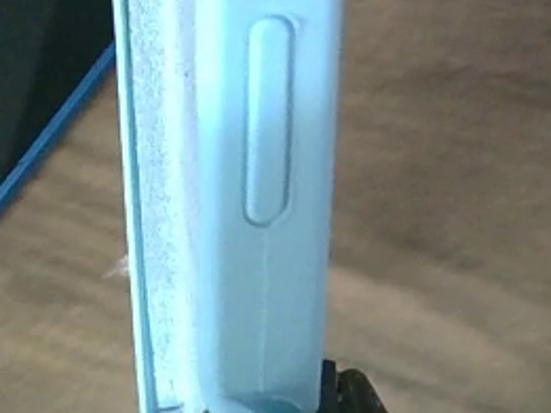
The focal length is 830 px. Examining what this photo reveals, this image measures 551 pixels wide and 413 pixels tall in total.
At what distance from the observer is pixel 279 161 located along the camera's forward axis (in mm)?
64

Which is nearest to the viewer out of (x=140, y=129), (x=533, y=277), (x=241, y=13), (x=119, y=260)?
(x=241, y=13)

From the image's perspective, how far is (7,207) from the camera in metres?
0.240

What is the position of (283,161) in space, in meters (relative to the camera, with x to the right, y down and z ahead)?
(0.001, -0.004, 0.064)

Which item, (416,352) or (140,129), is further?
(416,352)

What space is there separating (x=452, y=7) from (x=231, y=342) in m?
0.164

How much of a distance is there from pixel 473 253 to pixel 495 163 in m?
0.023

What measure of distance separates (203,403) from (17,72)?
178 mm

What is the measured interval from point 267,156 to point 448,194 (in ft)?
0.503

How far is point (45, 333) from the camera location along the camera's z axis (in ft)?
0.767

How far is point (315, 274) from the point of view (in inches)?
2.78

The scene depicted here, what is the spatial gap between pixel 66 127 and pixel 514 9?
0.419 ft

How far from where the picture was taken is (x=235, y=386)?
0.073 meters

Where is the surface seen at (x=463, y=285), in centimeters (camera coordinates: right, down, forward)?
(4.7, 1.9, 20.8)

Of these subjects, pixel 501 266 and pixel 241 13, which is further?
pixel 501 266

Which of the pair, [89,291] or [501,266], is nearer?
[501,266]

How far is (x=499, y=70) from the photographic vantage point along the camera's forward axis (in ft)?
0.686

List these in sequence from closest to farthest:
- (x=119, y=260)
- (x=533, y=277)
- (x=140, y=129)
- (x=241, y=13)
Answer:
(x=241, y=13) < (x=140, y=129) < (x=533, y=277) < (x=119, y=260)

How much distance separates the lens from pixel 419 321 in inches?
8.25

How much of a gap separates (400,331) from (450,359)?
0.014 meters

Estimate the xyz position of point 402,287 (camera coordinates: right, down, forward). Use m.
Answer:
(0.032, 0.020, 0.211)

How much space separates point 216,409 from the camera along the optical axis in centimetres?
7.4

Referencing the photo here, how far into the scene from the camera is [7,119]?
0.232m
